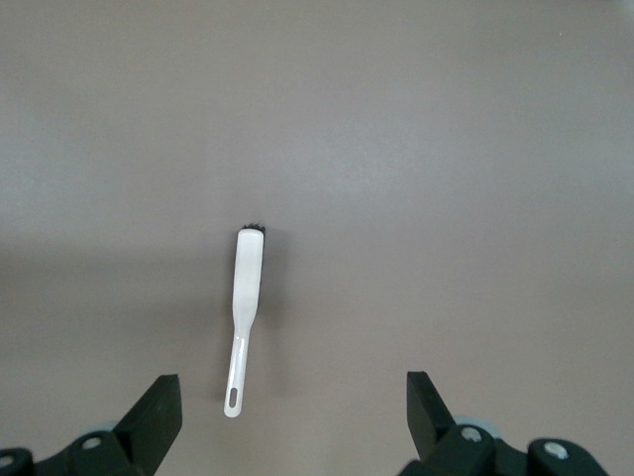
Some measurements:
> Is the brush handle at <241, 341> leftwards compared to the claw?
yes
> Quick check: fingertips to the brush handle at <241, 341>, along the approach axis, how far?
0.411 m
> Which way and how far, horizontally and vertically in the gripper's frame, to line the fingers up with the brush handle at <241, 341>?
0.106 m to the left, then 0.145 m down
